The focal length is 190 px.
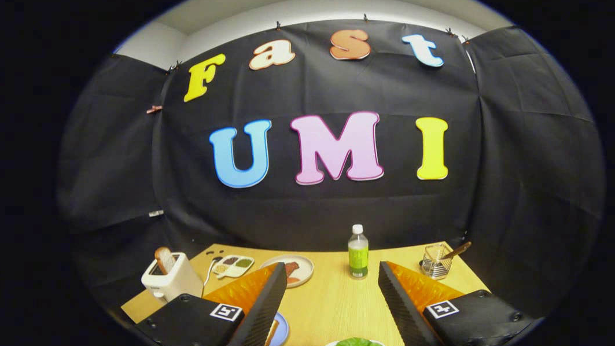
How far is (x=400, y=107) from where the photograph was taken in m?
0.710

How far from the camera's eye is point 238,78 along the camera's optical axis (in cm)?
83.0

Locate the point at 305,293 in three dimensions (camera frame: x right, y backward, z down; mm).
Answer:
(-21, -456, 403)

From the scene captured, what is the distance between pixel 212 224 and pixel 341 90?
3.328ft

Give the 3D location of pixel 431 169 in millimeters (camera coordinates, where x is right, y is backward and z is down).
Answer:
(538, -702, -28)

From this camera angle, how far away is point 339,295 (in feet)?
1.392

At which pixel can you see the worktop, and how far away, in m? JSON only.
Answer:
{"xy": [329, 304], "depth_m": 0.390}

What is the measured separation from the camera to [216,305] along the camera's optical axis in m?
0.064

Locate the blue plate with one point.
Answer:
[280,333]

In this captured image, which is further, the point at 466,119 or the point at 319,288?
the point at 466,119

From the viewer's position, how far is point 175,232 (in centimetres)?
94.4

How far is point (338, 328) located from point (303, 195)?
59.6 cm

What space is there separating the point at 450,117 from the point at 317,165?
67.8 centimetres

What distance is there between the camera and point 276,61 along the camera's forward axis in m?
0.800

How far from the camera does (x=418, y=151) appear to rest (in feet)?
2.317

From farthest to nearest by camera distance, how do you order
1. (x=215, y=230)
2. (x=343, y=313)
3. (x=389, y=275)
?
(x=215, y=230) > (x=343, y=313) > (x=389, y=275)

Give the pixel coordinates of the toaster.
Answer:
[170,279]

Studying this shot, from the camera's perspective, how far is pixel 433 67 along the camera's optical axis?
0.668 meters

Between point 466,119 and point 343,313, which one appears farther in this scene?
point 466,119

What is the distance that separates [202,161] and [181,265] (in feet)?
2.081
